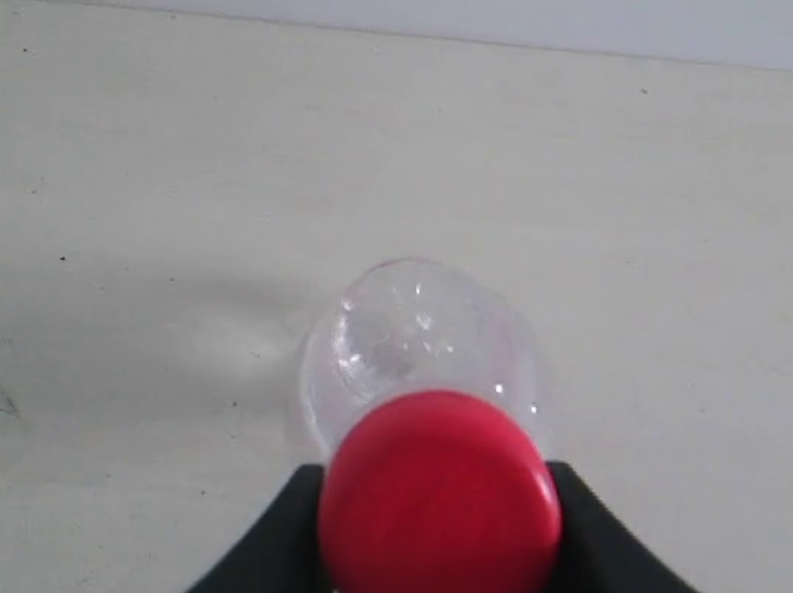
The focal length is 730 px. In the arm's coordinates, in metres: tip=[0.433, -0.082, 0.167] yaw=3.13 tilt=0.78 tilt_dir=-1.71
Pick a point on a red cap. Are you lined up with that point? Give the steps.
Red cap: at (442, 515)
Spot straight below the gripper: (444, 528)
Gap right in the image ≈ -0.006 m
Gap up in the image ≈ -0.003 m
Image right, in the arm's axes = (cos(yaw), sin(yaw)) = (cos(3.13), sin(3.13)) = (-1.000, 0.012)
Image up, in the arm's axes = (-sin(yaw), cos(yaw)) = (-0.012, -1.000)
Move = gap right × image right + gap up × image up = -0.006 × (-1.000, 0.012) + (-0.003) × (-0.012, -1.000) = (0.006, 0.003) m
Goal = tip + move = (0.433, -0.082) + (0.006, 0.003) = (0.439, -0.079) m
Distance to move = √(0.006² + 0.003²) = 0.007 m
Lined up (within 0.02 m)? 0.007 < 0.02, so yes
